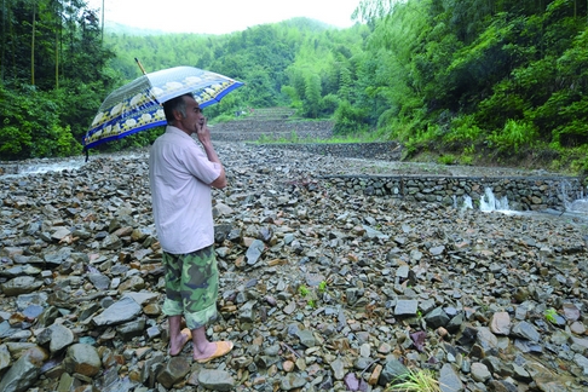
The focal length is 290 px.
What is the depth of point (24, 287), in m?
2.69
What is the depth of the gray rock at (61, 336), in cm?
204.1
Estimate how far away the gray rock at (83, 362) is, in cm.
189.1
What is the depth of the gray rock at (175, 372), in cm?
184.6
